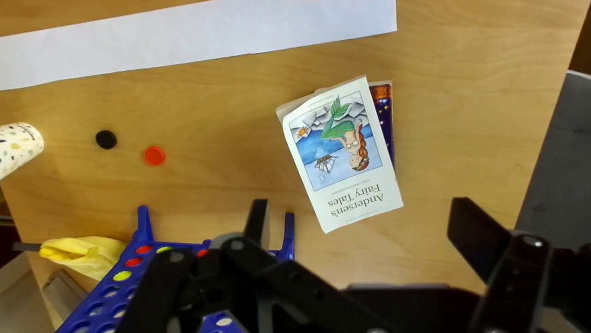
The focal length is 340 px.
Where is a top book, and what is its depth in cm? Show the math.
Pixel: (341, 155)
Opposite edges: (298, 171), (385, 140)
Size in the image = √((385 - 298)² + (171 - 140)²) = 92 px
Physical size ≈ 12.6 cm
Distance from the camera = focal length × physical size / size in the image = 340 × 12.6 / 92 = 46.6 cm
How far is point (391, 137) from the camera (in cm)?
48.0
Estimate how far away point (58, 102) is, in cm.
54.6
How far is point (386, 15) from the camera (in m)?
0.44
